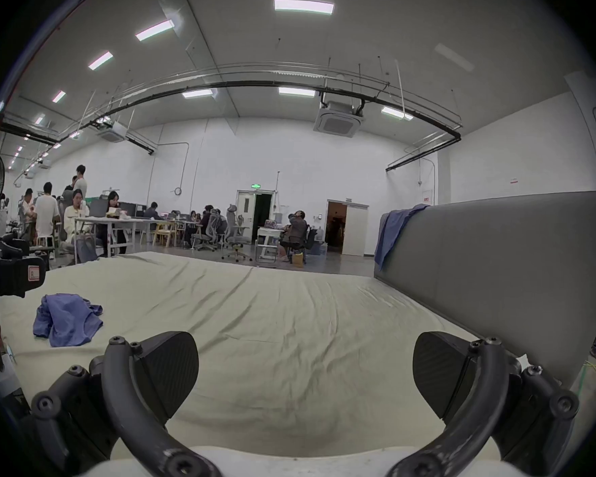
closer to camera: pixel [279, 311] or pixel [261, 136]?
pixel [279, 311]
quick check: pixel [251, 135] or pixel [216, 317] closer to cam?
pixel [216, 317]
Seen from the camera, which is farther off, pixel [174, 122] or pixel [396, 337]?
pixel [174, 122]
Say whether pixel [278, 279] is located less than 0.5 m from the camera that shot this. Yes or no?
No.
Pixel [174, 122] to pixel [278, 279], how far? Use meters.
9.778
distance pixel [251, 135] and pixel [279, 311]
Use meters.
7.900
